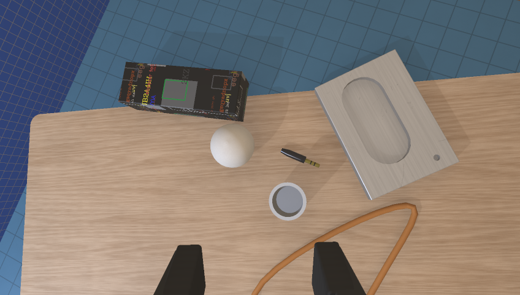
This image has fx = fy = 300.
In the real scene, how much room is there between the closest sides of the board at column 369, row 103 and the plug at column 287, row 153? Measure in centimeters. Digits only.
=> 2.5
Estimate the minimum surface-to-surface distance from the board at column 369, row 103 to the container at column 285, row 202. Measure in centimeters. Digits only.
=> 4.9
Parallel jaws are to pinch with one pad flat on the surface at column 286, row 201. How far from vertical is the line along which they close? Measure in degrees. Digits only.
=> 0
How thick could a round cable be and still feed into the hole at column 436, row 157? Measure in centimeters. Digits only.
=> 0.5
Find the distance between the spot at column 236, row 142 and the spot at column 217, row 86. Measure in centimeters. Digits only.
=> 5.4
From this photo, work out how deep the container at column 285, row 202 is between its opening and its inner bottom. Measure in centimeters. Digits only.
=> 2.7
